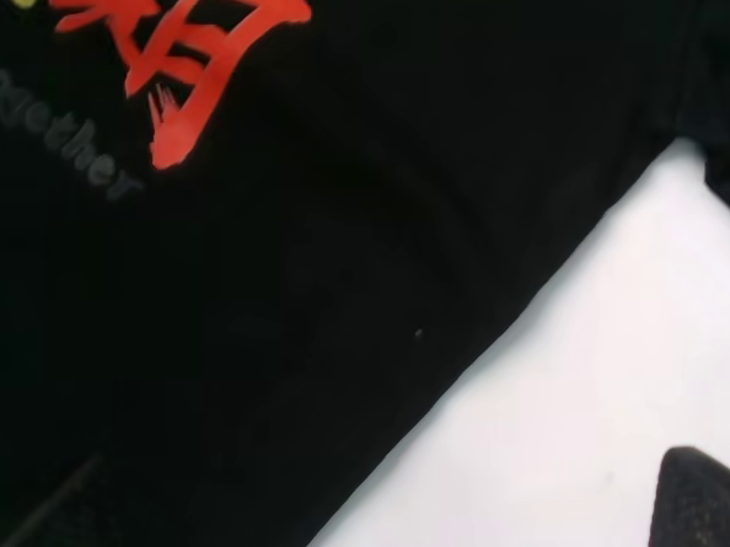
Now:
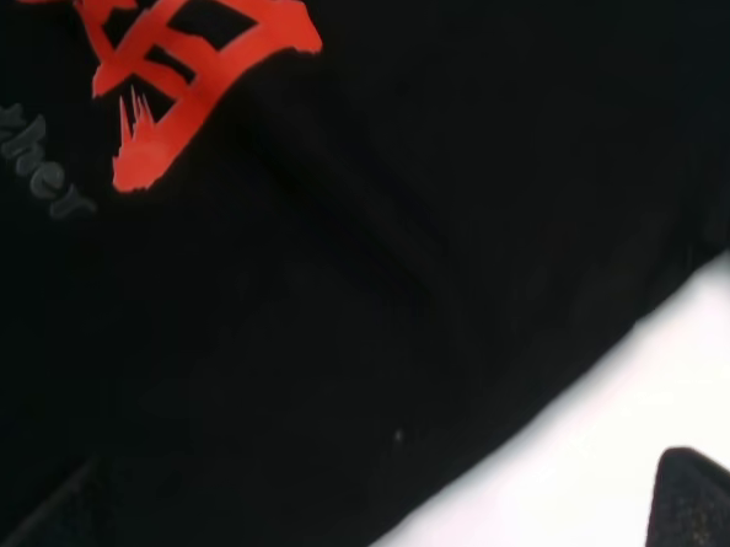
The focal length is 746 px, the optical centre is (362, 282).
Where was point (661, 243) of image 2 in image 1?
[619, 139]
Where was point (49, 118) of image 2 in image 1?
[95, 120]
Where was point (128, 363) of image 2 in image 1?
[186, 311]
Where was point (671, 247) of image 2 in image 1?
[629, 141]
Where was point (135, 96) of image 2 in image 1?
[161, 89]
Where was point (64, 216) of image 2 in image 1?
[118, 198]
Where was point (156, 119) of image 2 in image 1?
[180, 105]
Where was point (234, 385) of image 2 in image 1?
[275, 318]
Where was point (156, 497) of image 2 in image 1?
[225, 422]
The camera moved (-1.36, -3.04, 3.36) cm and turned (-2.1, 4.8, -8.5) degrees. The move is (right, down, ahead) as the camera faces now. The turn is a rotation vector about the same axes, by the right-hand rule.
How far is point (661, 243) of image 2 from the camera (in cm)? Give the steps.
Same point in image 1: (619, 139)
Lens distortion: small
Without the rotation = (619, 139) rotated by (2.1, -4.8, 8.5) degrees = (572, 149)
Parallax in y = 149 - 243 = -94 px
Pixels from centre = 149 - 282 = -133 px
Depth = (focal length · move down - pixels from centre · move ahead) / parallax = (746 · (-3.04) - (-133) · 3.36) / (-94) = (-2267.84 - (-446.88)) / (-94) = -1820.96 / (-94) = 19.4 cm
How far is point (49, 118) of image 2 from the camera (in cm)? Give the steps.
Same point in image 1: (95, 120)
Lens distortion: small
Without the rotation = (95, 120) rotated by (2.1, -4.8, 8.5) degrees = (50, 41)
Parallax in y = 41 - 118 = -77 px
Pixels from centre = 41 - 282 = -241 px
Depth = (focal length · move down - pixels from centre · move ahead) / parallax = (746 · (-3.04) - (-241) · 3.36) / (-77) = (-2267.84 - (-809.76)) / (-77) = -1458.08 / (-77) = 18.9 cm
